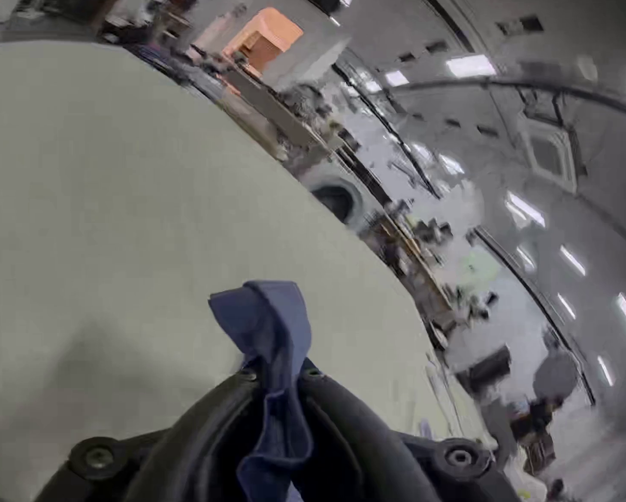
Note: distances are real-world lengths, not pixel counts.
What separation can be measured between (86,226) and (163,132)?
0.328 meters

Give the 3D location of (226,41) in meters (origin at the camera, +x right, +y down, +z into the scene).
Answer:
(-1.857, -5.090, 4.212)

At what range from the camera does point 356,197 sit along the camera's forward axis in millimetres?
1670

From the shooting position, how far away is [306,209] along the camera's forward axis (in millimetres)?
882

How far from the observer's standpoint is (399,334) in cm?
85.2

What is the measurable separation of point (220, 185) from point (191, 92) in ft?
1.963

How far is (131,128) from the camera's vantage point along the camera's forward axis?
0.327m

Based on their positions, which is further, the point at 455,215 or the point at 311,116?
the point at 455,215

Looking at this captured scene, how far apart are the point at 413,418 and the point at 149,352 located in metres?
0.680

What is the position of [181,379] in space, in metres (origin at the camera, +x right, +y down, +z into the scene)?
(-0.124, 0.127, 0.193)

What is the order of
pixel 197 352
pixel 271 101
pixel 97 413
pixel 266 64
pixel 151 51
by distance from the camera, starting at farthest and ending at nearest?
pixel 266 64 → pixel 271 101 → pixel 151 51 → pixel 197 352 → pixel 97 413

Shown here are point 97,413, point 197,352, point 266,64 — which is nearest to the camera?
point 97,413

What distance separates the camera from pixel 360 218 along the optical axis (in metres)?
1.777

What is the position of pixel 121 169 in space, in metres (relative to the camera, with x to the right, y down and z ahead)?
(-0.273, -0.121, 0.266)

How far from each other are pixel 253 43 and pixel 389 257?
233.86 inches

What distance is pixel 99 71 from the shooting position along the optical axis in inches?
12.52

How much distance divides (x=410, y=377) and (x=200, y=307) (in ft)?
2.335

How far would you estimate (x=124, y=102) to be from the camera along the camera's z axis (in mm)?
346

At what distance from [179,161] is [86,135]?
0.624ft

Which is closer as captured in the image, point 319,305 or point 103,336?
point 103,336

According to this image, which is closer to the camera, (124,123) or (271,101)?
(124,123)

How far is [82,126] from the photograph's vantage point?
22.7cm

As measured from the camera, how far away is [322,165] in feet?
5.030
